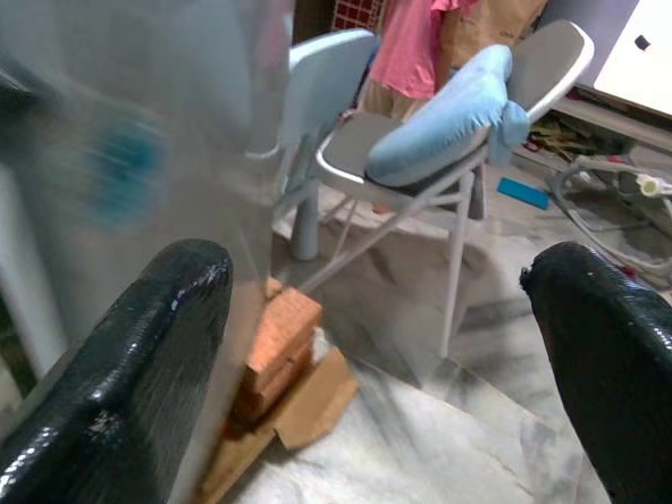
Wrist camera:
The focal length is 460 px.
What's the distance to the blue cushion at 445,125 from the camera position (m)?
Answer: 0.761 meters
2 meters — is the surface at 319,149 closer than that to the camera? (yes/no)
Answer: yes
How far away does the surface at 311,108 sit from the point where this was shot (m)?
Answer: 0.870 meters
